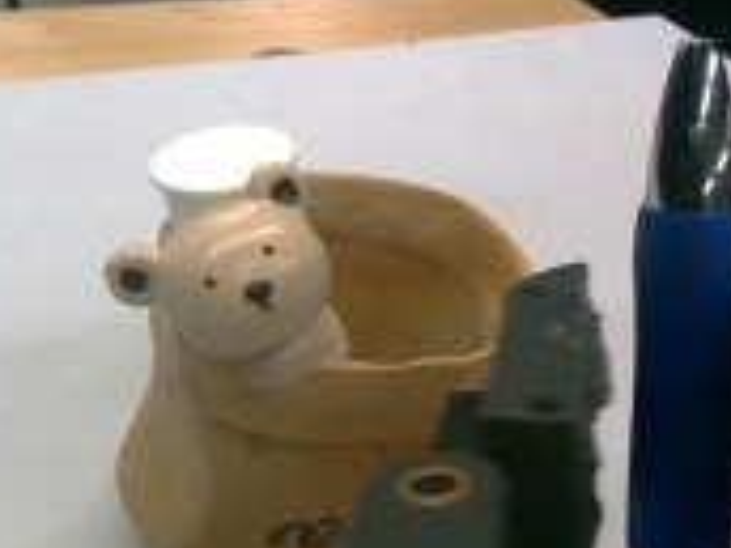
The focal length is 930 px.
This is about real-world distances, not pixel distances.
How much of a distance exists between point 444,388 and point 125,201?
18.9 cm

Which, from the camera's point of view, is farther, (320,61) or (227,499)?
(320,61)

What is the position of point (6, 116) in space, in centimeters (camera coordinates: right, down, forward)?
(-12.3, -5.5, 36.7)

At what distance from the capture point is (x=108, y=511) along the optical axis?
0.775ft

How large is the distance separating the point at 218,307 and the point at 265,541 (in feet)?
0.207

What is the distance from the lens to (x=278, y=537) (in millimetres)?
195

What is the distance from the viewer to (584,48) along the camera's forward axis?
0.513 m

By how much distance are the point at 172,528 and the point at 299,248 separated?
0.254ft

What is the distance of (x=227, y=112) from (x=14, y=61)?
0.351ft

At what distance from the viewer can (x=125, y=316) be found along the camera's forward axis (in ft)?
0.958

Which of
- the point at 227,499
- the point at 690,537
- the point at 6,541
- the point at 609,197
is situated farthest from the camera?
the point at 609,197

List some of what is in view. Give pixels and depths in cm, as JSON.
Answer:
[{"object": "blue pen", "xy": [686, 380], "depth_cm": 9.7}, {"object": "tan bear-shaped cup", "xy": [269, 397], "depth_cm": 17.4}]

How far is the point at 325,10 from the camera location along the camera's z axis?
1.775ft

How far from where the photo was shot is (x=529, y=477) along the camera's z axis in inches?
3.01

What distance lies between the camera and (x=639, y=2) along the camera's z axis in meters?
1.250

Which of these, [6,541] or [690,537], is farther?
[6,541]

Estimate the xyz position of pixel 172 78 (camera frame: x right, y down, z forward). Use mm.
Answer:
(-75, -79, 409)

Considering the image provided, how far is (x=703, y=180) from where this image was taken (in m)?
0.095
